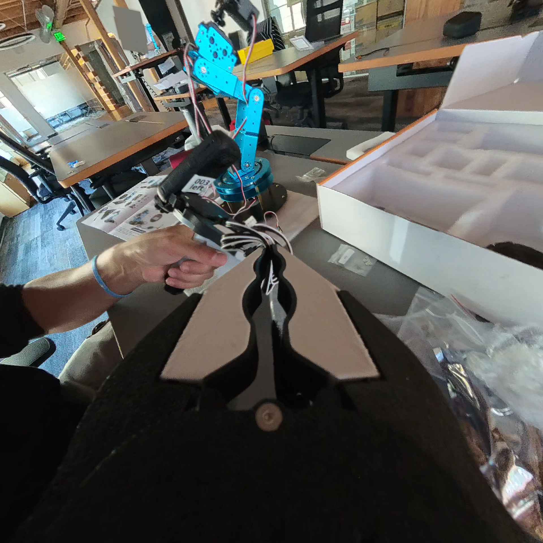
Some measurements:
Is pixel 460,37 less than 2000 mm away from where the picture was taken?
yep
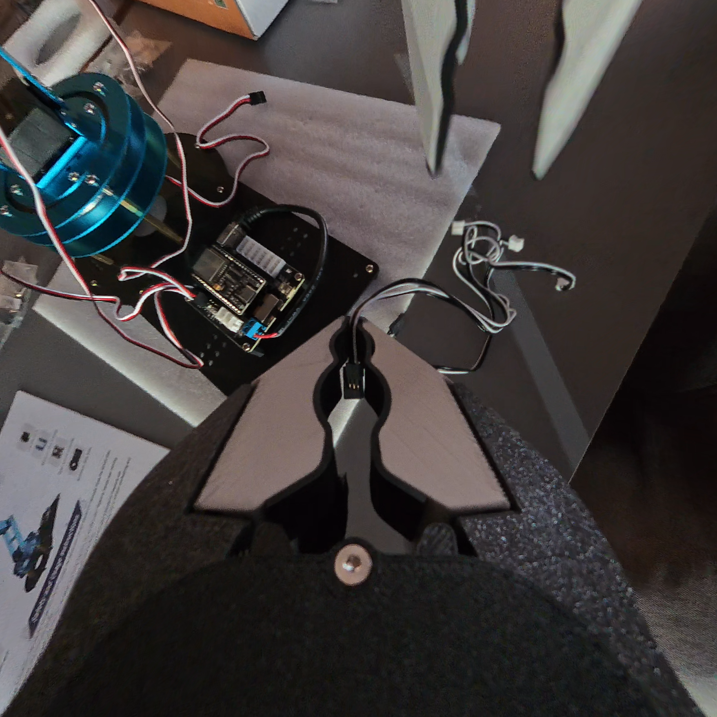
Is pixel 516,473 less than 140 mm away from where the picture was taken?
yep
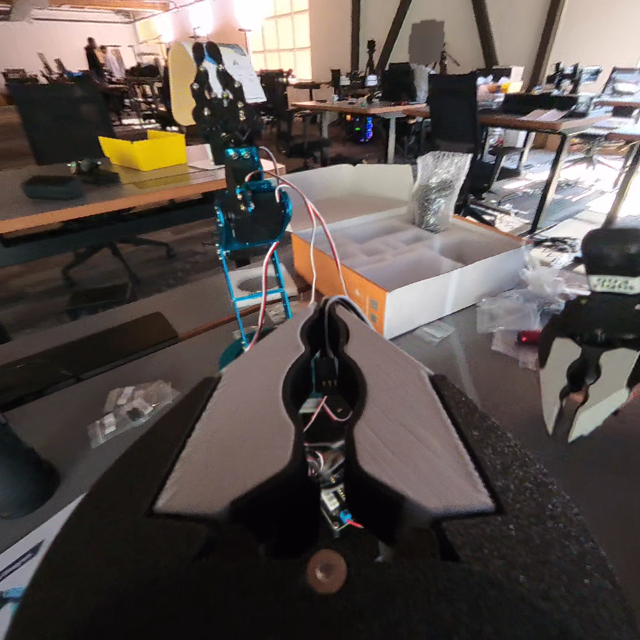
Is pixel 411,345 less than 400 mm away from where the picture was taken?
nope
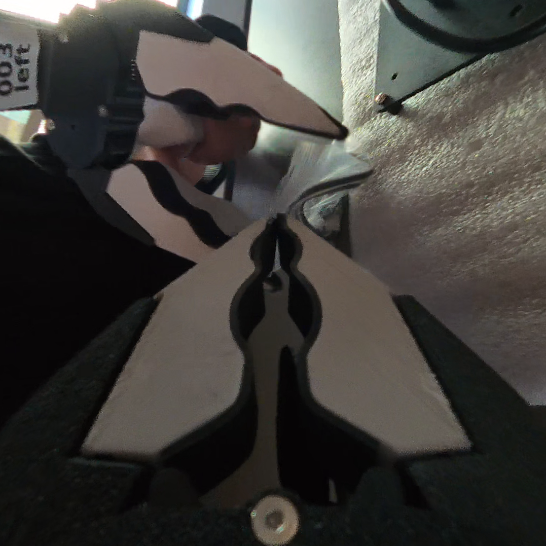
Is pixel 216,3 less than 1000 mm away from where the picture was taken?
nope
